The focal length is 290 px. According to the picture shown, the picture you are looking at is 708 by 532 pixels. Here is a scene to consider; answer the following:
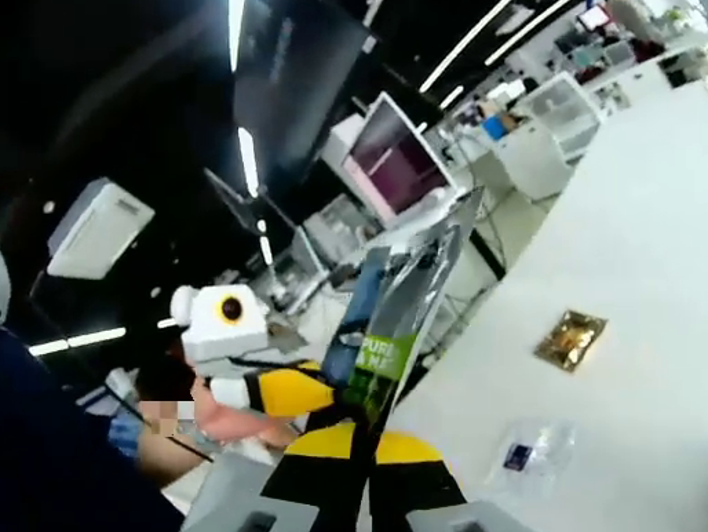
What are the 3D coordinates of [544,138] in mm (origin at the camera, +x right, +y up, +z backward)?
(1587, 1133, -1926)

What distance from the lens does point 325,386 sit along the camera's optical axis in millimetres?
151

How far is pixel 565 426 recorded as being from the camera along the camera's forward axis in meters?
0.151

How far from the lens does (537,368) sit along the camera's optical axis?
225 mm

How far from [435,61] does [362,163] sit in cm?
480.6

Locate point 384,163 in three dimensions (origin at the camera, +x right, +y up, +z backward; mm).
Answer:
(69, 238, -644)

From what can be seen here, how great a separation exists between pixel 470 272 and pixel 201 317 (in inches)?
83.86

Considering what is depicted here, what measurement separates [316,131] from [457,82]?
493.5 centimetres

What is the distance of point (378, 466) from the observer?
0.229 feet

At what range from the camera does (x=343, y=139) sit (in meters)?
3.801

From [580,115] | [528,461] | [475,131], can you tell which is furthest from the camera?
[475,131]

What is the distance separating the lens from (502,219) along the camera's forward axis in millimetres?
3011

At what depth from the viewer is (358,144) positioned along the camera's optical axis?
0.678 meters

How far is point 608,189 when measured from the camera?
349 mm

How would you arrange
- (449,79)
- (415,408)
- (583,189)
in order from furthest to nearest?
(449,79), (583,189), (415,408)

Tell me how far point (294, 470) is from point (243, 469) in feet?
0.549

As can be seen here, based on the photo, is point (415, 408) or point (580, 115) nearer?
point (415, 408)

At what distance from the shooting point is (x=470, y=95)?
420.3 centimetres

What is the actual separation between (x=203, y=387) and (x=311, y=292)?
113.0cm

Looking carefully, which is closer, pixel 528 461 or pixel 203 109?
pixel 528 461

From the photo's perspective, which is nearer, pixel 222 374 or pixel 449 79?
pixel 222 374

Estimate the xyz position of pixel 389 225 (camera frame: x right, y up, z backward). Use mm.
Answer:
(99, 116, -818)

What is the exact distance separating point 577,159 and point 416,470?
2117 millimetres
